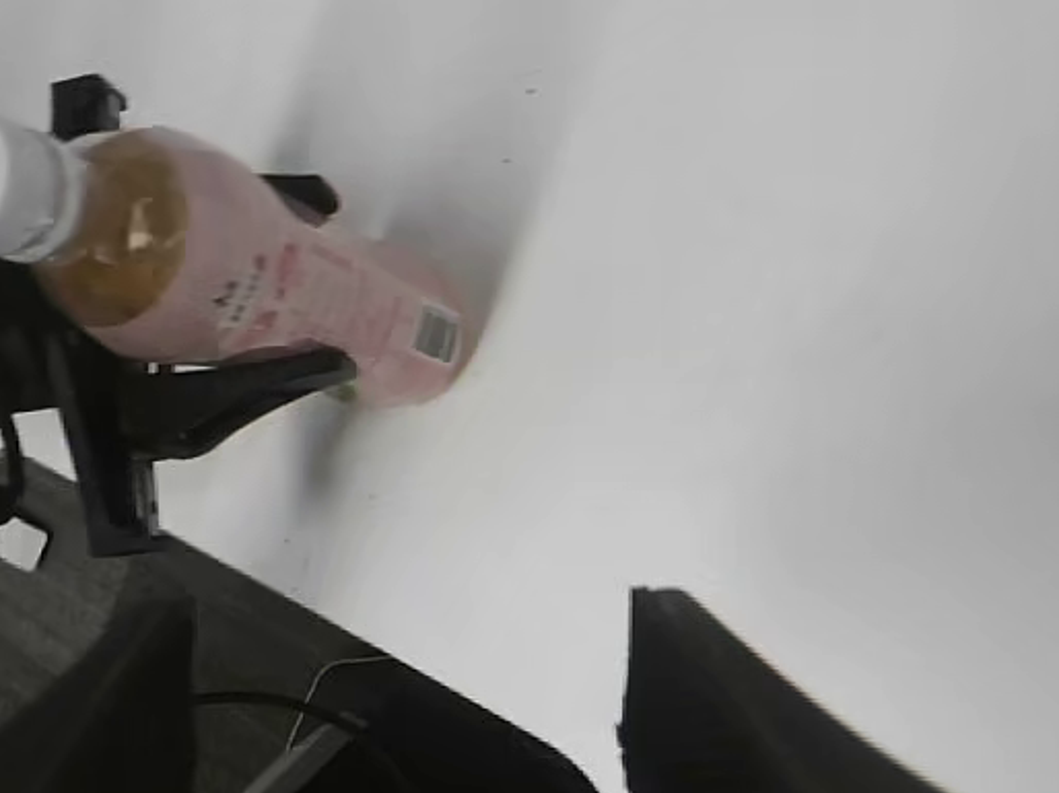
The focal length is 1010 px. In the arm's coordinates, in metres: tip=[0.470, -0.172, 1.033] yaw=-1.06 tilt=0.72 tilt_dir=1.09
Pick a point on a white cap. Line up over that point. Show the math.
White cap: at (1, 194)
Spot straight below the gripper: (713, 632)
Offset right in the picture ~ -0.095 m
Offset up in the picture ~ 0.086 m
Picture right, in the arm's axes = (cos(yaw), sin(yaw)) = (cos(-1.06), sin(-1.06)) = (0.489, -0.872)
Picture up, in the arm's axes = (-sin(yaw), cos(yaw)) = (0.872, 0.489)
Move = offset right * picture right + offset up * picture up = -0.095 * (0.489, -0.872) + 0.086 * (0.872, 0.489) = (0.029, 0.125) m
Target = tip + move = (0.470, -0.172) + (0.029, 0.125) = (0.499, -0.047) m
Distance to move = sqrt(0.029**2 + 0.125**2) = 0.128 m
Lined up before moving (within 0.02 m)? 0.128 >= 0.02, so no
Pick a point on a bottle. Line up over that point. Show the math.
Bottle: at (161, 246)
Spot straight below the gripper: (713, 632)
Offset right in the picture ~ -0.087 m
Offset up in the picture ~ 0.088 m
Picture right, in the arm's axes = (cos(yaw), sin(yaw)) = (cos(-1.06), sin(-1.06)) = (0.489, -0.872)
Picture up, in the arm's axes = (-sin(yaw), cos(yaw)) = (0.872, 0.489)
Move = offset right * picture right + offset up * picture up = -0.087 * (0.489, -0.872) + 0.088 * (0.872, 0.489) = (0.034, 0.119) m
Target = tip + move = (0.470, -0.172) + (0.034, 0.119) = (0.504, -0.053) m
Distance to move = sqrt(0.034**2 + 0.119**2) = 0.124 m
Lined up before moving (within 0.02 m)? 0.124 >= 0.02, so no
